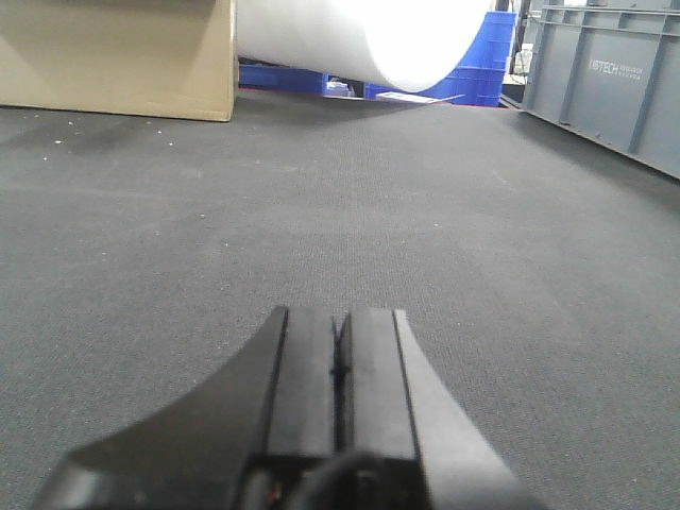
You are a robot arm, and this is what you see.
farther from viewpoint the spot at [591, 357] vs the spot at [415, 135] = spot at [415, 135]
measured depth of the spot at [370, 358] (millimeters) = 101
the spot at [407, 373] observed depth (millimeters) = 101
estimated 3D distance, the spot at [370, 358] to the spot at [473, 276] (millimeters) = 383
